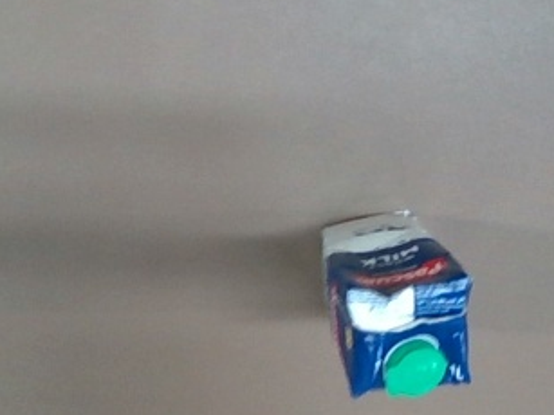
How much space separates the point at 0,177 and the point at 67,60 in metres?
0.109

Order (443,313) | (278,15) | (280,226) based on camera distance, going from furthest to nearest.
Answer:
1. (280,226)
2. (278,15)
3. (443,313)

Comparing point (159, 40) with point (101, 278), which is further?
point (101, 278)

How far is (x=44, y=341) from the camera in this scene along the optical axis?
0.588m

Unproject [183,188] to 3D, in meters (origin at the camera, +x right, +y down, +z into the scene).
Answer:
(-0.074, -0.015, 0.555)

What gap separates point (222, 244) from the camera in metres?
0.564

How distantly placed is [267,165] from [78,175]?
5.91 inches

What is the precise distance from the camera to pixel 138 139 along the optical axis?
1.798 feet

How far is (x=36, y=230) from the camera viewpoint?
56.7cm

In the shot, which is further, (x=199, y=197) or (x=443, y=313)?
(x=199, y=197)

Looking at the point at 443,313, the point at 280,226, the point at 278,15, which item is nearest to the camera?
the point at 443,313

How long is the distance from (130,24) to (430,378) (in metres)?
0.338

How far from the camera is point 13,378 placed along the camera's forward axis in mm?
597

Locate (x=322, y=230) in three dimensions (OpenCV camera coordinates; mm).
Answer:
(36, 18, 558)

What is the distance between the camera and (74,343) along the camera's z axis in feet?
1.929

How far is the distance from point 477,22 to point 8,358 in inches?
18.39

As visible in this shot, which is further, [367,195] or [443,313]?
[367,195]

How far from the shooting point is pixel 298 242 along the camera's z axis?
0.562 metres

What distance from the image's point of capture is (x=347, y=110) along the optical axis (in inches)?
21.14

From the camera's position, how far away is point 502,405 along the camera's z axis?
58.7 cm

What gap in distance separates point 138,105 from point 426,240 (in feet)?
0.806

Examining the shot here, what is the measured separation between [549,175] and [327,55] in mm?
197

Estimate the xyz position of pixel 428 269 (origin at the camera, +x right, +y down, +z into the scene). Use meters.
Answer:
(0.087, 0.036, 0.397)
